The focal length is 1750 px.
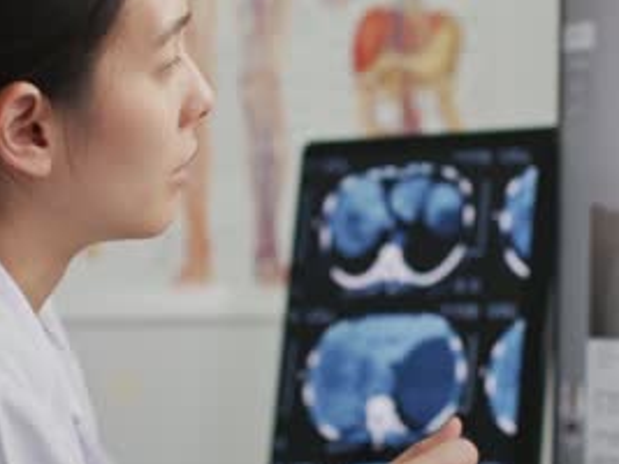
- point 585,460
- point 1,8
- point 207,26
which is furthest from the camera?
point 207,26

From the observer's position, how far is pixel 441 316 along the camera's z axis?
1.75 m

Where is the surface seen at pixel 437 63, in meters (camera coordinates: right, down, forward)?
(0.16, -0.21, 2.15)

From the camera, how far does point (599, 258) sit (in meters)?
1.59

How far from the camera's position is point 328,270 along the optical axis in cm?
182

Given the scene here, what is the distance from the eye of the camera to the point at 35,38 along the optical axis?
1.09m

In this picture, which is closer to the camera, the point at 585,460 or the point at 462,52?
the point at 585,460

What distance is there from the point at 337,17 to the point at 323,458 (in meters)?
0.61

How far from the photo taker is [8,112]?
1095mm

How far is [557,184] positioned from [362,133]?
492 millimetres

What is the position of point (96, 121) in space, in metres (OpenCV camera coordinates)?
(-0.14, -0.07, 1.13)

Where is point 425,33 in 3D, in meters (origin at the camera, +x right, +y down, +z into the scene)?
(0.14, -0.24, 2.15)

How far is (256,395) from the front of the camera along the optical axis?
2143 mm

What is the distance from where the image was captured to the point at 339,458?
1763mm

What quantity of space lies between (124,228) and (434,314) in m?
0.63

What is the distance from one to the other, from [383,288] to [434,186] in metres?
0.12

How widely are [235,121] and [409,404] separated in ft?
1.72

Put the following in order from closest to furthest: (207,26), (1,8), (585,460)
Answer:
(1,8)
(585,460)
(207,26)

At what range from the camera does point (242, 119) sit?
213 centimetres

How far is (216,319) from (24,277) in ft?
3.18

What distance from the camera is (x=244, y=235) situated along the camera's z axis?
7.00 ft

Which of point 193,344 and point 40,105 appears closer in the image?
point 40,105

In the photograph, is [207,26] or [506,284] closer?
[506,284]
